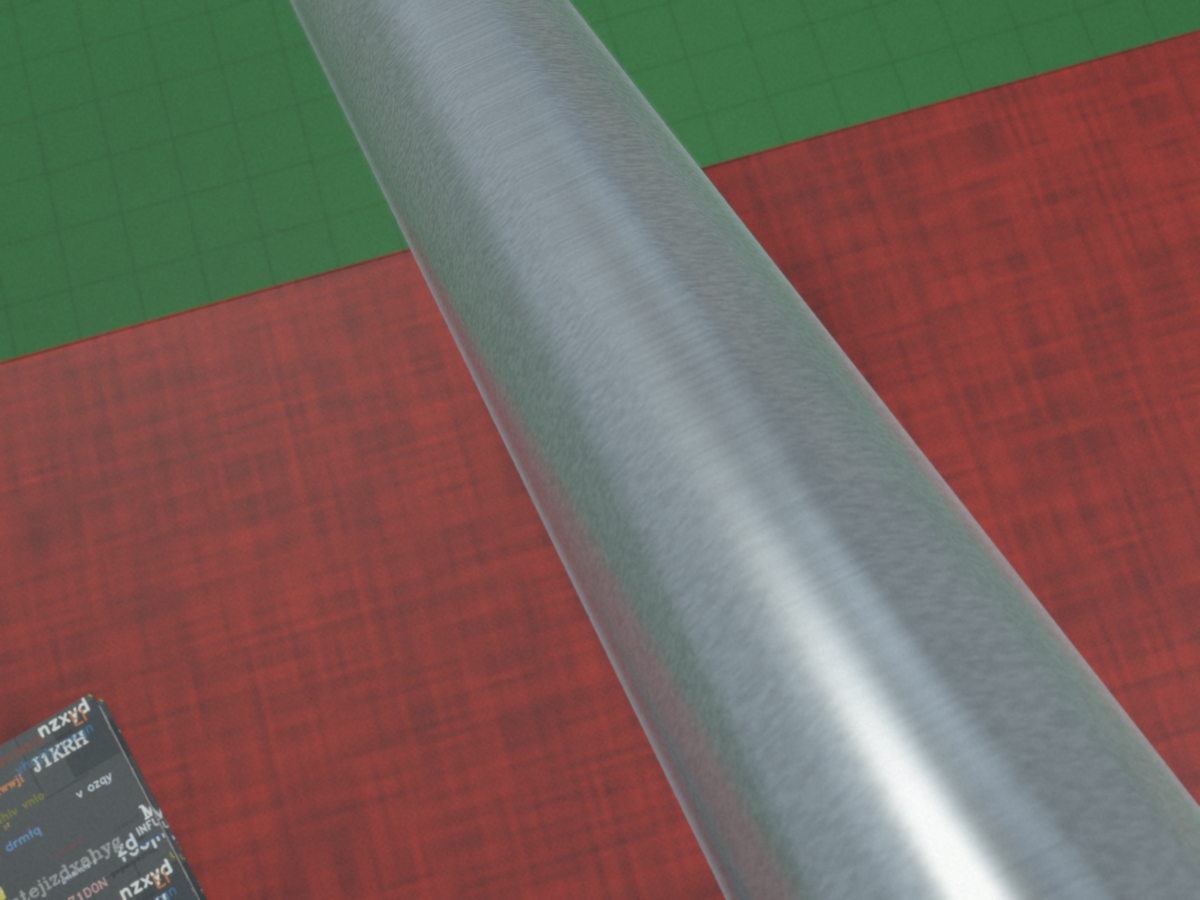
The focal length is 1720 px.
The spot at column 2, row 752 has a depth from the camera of 18.9 in.
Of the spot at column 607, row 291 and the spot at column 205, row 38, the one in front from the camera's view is the spot at column 607, row 291.
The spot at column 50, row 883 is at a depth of 18.5 in.
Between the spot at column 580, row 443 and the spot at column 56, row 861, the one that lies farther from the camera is the spot at column 56, row 861.
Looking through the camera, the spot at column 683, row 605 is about 7.1 in away.
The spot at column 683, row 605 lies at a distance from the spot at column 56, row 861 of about 13.5 in.
